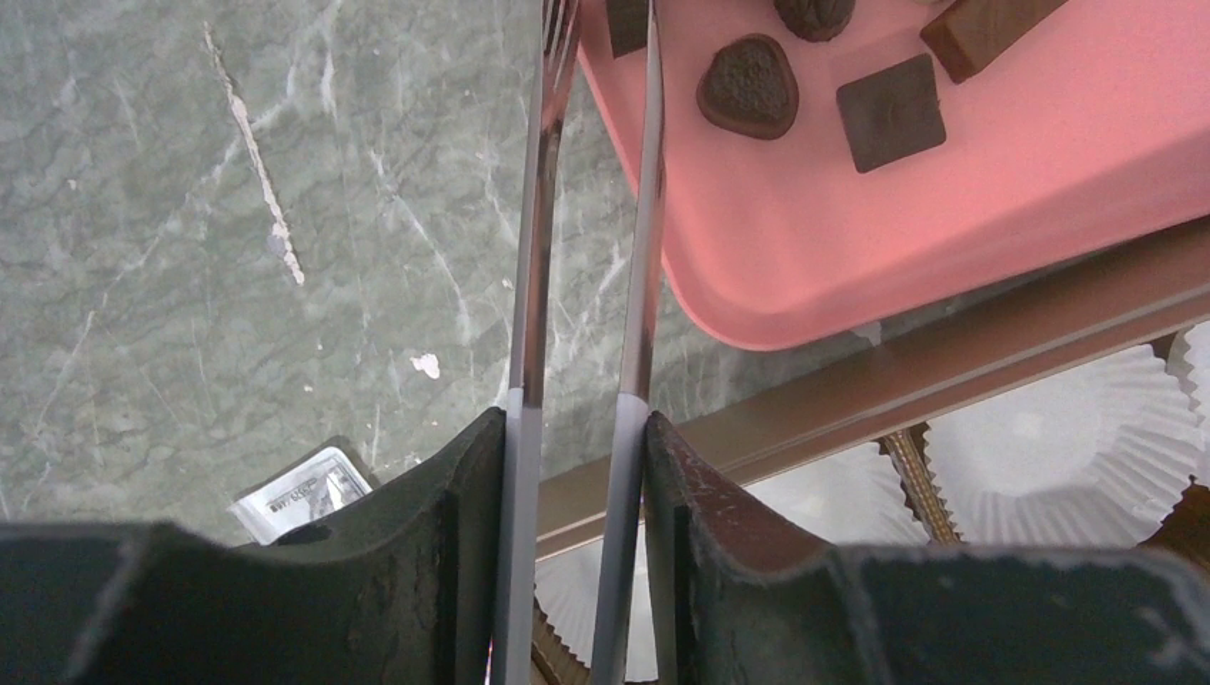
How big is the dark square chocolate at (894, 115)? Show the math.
Physical span ≈ 2.6 cm
Endpoints: (878, 71), (908, 154)
Span in pixels = √((908 - 878)² + (154 - 71)²) = 88 px
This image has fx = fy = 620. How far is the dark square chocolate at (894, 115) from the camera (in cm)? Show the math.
Distance from the camera = focal length · physical span / span in pixels = 620 · 2.6 / 88 = 18.3 cm
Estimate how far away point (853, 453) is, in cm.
23.5
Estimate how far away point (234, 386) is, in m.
0.29
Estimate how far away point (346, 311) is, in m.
0.27
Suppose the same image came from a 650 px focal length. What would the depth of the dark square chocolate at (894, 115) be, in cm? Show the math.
Distance from the camera = focal length · physical span / span in pixels = 650 · 2.6 / 88 = 19.2 cm
